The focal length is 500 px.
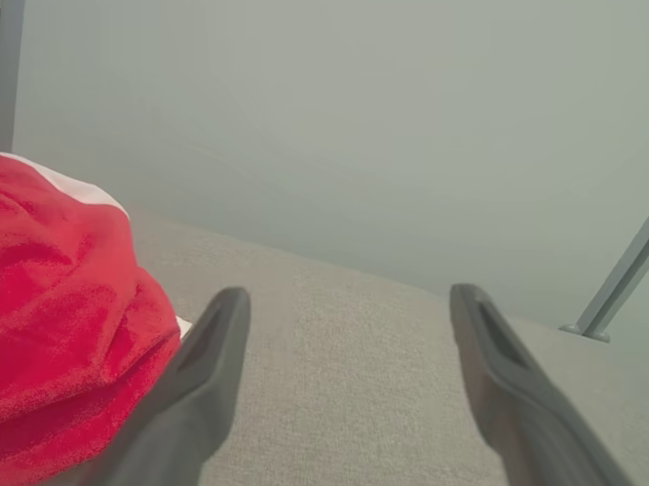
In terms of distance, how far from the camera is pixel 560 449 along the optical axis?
0.06m

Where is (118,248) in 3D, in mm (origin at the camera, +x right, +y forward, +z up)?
(-101, 255, -3)

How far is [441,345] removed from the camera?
1.323 ft

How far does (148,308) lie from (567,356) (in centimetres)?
39.2

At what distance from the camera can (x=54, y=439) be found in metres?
0.20

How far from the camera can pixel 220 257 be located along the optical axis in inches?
16.76

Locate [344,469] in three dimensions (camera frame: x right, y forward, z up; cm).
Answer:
(1.0, 25.8, -11.8)

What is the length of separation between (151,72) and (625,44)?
63.7 cm

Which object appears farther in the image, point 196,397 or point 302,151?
point 302,151

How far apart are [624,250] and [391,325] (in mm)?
592

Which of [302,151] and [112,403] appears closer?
[112,403]

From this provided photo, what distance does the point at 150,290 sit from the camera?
0.27 metres

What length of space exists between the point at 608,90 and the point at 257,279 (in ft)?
1.93

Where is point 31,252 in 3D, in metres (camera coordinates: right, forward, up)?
(-0.129, 0.228, -0.004)

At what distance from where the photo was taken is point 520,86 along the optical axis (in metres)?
0.69

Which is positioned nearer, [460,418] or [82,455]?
[82,455]

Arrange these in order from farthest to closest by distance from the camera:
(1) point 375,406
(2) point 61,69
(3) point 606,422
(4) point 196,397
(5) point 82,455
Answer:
(2) point 61,69 > (3) point 606,422 > (1) point 375,406 > (5) point 82,455 > (4) point 196,397

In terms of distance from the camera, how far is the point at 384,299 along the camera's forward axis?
45.2 centimetres

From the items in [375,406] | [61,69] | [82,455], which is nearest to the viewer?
[82,455]

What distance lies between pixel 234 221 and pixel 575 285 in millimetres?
574

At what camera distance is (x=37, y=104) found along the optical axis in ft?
2.31

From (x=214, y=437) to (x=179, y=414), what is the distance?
0.036ft

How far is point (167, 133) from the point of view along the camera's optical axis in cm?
72.0
